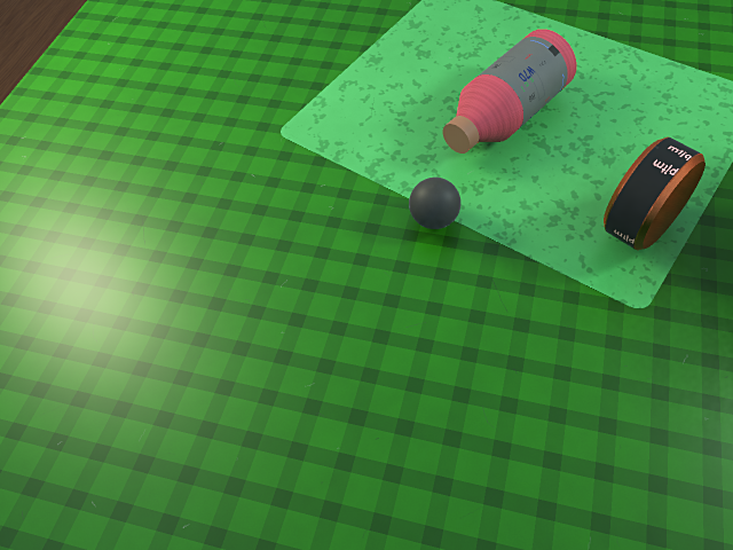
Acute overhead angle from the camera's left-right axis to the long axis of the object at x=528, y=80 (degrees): 47
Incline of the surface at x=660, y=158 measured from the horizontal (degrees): 9
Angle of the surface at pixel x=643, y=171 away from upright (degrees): 61
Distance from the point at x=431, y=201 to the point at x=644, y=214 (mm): 159
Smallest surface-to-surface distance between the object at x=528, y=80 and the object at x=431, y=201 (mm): 44
